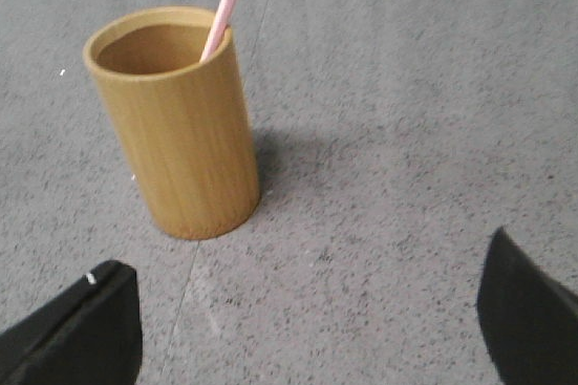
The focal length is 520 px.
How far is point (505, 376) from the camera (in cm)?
10.4
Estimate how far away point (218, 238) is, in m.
0.34
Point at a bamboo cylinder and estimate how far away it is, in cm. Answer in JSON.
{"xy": [176, 107], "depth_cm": 27.4}
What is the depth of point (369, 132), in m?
0.41
